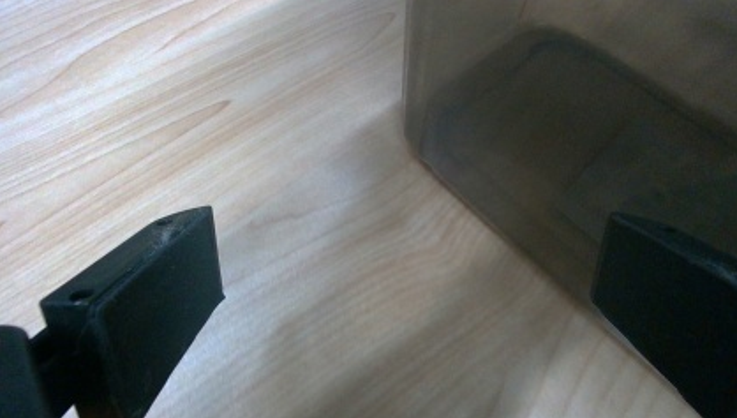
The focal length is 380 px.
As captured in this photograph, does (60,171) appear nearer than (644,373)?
No

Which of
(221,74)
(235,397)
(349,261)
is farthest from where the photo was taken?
(221,74)

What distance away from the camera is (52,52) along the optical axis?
175 millimetres

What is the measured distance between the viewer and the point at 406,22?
196mm

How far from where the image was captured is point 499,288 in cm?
13.5

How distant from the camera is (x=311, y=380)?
11.9cm

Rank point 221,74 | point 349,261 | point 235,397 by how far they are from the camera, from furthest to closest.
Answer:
point 221,74, point 349,261, point 235,397

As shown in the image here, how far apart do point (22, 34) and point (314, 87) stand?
0.458 ft

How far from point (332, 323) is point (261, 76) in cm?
11.6

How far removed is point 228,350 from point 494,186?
115 millimetres

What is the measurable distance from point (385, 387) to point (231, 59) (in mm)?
156

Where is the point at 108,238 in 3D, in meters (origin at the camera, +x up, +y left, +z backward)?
(-0.011, 0.093, -0.136)

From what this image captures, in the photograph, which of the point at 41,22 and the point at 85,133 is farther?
the point at 41,22

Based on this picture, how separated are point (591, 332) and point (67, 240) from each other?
0.610 ft

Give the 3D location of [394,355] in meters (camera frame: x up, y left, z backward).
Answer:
(-0.047, -0.008, -0.123)

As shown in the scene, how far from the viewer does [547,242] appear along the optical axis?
143 millimetres

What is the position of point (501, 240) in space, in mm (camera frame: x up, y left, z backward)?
(-12, -50, -144)

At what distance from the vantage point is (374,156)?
0.520 ft

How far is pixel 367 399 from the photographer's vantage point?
11.7 cm

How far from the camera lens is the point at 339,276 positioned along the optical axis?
0.135 meters

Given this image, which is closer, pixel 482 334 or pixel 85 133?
pixel 482 334

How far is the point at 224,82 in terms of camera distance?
6.80 inches

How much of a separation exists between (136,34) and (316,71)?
0.294 ft
